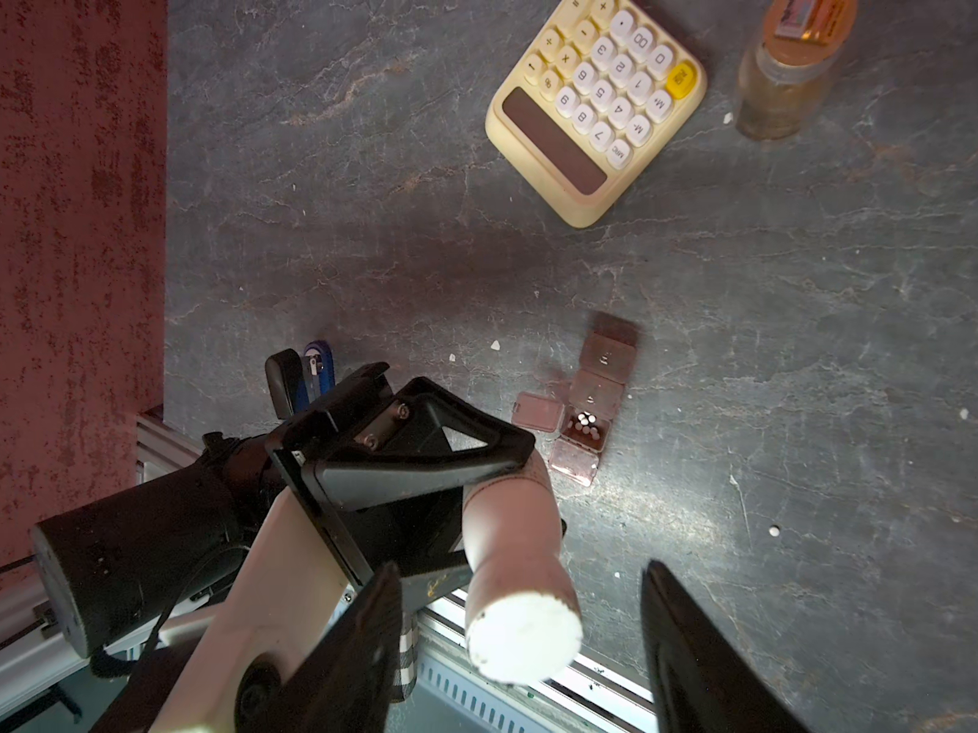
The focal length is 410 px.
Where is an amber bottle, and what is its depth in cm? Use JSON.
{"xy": [786, 69], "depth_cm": 20.1}
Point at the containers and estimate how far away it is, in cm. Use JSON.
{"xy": [598, 381], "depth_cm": 32.4}
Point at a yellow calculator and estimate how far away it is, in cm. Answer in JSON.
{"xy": [597, 102], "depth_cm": 29.9}
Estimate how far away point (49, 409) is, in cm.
53.7
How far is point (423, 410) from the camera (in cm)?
19.0
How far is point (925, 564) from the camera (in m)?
0.27
